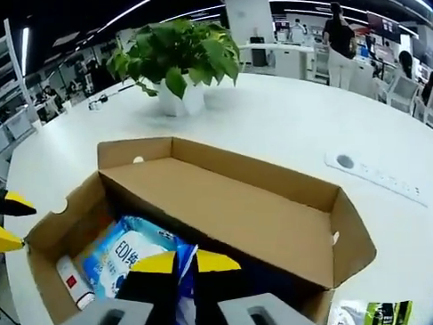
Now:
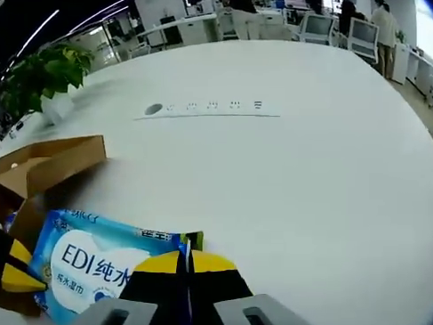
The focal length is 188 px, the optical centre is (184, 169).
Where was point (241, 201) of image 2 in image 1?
out of view
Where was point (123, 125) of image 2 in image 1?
[320, 169]
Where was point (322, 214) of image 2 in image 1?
out of view
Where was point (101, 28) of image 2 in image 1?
hidden
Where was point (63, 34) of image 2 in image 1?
[149, 24]
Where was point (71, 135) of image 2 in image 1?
[229, 147]
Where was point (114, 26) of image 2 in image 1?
hidden
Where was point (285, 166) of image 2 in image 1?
out of view
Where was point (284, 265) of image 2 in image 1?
out of view
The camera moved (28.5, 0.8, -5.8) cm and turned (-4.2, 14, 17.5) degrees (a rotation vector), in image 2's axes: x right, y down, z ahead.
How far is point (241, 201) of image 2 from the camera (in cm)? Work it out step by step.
Match in image 1: out of view, so can't triangulate
Depth by eye ~ 19.5 cm
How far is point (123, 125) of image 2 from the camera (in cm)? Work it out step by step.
Match in image 1: (320, 169)
Lens distortion: too large to triangulate
Depth by eye ~ 37.3 cm
